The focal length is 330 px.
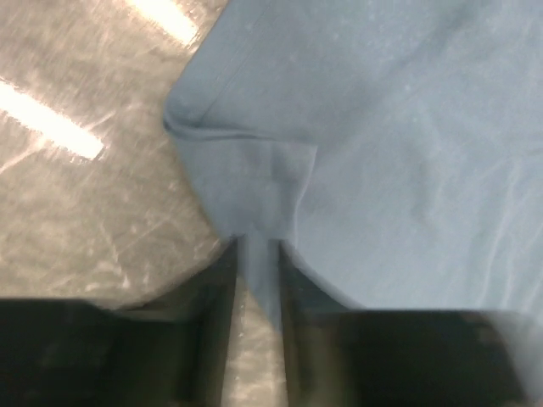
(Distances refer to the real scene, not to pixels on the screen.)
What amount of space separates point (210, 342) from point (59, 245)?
155 mm

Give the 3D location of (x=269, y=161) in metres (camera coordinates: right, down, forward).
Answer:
(-0.001, -0.027, 0.204)

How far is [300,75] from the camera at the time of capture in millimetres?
190

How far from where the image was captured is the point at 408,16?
0.197m

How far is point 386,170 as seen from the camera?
0.235m

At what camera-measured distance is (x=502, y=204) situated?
29.0 centimetres

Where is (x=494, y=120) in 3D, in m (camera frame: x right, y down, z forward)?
(0.171, -0.065, 0.250)

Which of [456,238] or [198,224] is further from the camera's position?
[456,238]

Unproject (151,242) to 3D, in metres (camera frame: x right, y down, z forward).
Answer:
(-0.071, 0.022, 0.199)

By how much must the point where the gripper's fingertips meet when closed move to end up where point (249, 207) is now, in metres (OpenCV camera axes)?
(-0.007, -0.017, 0.062)

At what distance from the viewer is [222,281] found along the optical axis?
9.4 cm

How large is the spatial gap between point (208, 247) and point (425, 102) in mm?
175

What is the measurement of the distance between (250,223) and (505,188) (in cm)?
22.7

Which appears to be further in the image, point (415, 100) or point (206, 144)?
point (415, 100)

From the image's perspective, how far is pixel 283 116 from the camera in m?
0.196

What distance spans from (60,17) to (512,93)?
0.960ft

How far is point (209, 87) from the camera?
0.580ft

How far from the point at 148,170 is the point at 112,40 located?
6.5 centimetres

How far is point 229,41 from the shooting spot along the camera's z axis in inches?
6.75

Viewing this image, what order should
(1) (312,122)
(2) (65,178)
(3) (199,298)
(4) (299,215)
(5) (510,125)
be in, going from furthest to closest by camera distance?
(5) (510,125)
(4) (299,215)
(1) (312,122)
(2) (65,178)
(3) (199,298)

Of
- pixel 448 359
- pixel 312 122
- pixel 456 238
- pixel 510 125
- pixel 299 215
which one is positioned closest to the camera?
pixel 448 359

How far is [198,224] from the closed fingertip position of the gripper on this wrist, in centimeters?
6.7

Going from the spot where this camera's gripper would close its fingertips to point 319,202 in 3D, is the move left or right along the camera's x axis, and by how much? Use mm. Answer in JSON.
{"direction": "right", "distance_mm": 39}

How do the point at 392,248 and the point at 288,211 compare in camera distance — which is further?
the point at 392,248

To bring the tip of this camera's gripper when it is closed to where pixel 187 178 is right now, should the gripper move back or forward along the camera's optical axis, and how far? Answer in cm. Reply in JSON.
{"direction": "forward", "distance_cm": 4.2}

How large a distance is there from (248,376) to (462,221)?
0.726 ft

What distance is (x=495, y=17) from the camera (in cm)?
21.7
